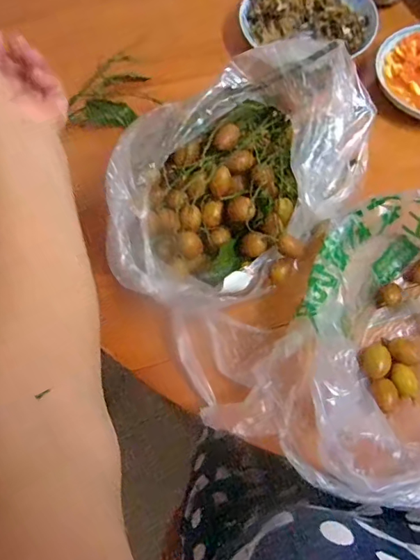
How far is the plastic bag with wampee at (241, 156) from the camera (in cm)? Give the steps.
Opposite edges: (237, 56), (237, 303)
Actual size ~ 22.5 cm
Size in pixels = 303 - 56 = 247 px
Focal length ~ 450 px
Depth = focal length * actual size / size in pixels = 450 * 22.5 / 247 = 41.0 cm
